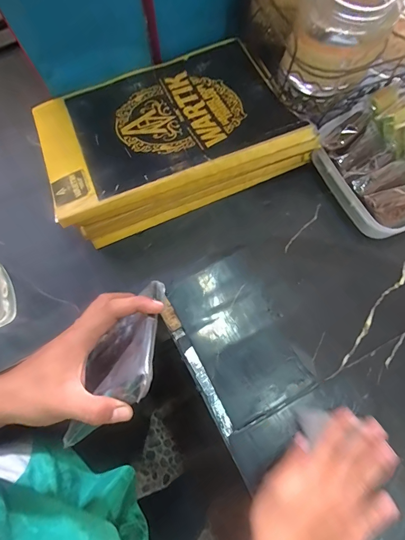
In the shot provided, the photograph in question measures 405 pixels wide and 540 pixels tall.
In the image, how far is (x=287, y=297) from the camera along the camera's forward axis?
1.509 feet

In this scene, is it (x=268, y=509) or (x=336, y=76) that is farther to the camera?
(x=336, y=76)

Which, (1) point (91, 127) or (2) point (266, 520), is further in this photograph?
(1) point (91, 127)

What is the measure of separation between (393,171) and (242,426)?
40.0cm

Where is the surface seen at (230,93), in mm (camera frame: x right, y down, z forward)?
(43, -272, 503)

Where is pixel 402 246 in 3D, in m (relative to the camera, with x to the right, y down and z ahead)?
(0.292, -0.034, 0.477)

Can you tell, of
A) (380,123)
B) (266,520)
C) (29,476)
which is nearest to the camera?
(266,520)

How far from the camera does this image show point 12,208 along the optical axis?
18.99 inches

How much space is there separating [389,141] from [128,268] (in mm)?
419

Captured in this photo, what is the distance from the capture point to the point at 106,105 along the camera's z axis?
50.3 centimetres

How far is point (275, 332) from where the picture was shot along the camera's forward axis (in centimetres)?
44.3

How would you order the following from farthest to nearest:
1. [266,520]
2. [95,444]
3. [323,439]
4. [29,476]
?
[95,444]
[29,476]
[323,439]
[266,520]

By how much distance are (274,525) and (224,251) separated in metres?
0.321

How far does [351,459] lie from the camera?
0.370m

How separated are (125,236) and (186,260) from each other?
0.098m

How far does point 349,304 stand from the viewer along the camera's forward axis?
1.482 ft

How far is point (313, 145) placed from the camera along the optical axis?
46.0cm

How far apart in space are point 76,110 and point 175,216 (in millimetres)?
230

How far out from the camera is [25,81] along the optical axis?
609 mm

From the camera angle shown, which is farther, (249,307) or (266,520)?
(249,307)

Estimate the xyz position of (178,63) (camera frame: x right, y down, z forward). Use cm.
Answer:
(-3.8, -33.6, 52.9)

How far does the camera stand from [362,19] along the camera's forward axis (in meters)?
0.402

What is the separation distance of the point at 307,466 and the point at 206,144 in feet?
1.341
